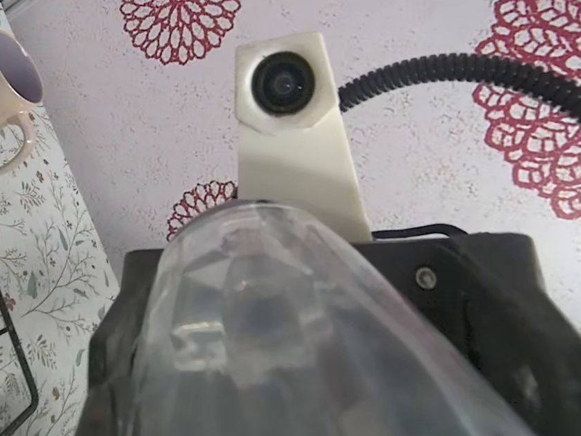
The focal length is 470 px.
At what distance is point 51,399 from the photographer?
45.5 centimetres

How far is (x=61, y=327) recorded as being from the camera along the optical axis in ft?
1.672

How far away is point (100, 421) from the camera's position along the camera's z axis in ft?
0.262

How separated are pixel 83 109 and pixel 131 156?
0.396 ft

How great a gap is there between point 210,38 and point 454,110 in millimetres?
360

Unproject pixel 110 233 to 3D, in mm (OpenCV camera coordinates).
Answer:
(-310, 30, 772)

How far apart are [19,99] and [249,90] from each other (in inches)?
13.35

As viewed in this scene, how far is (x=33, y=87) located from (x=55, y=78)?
320 mm

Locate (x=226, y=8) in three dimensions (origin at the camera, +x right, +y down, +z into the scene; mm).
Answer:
(-97, -310, 715)

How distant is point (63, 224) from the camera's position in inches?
22.92

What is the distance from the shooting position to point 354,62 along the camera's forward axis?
28.50 inches

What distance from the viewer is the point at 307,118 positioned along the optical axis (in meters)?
0.166

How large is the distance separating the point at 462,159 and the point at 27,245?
0.593 m

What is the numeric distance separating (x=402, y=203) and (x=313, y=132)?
60.6cm

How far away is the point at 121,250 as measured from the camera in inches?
30.45

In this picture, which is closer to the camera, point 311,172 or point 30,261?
point 311,172

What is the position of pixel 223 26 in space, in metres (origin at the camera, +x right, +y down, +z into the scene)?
(-0.104, -0.286, 0.719)

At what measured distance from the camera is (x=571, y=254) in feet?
2.499

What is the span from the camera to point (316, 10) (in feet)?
2.345
